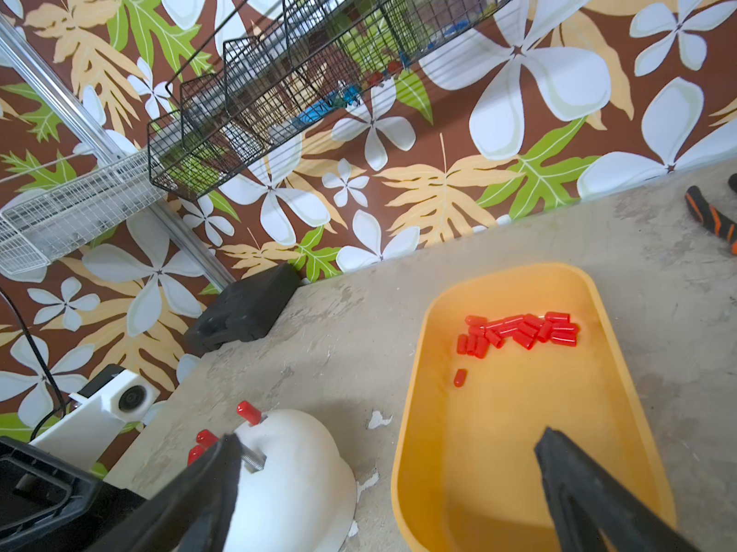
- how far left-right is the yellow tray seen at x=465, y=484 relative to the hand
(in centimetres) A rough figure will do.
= right by 6
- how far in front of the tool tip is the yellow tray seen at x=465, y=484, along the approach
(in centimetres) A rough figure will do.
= 10
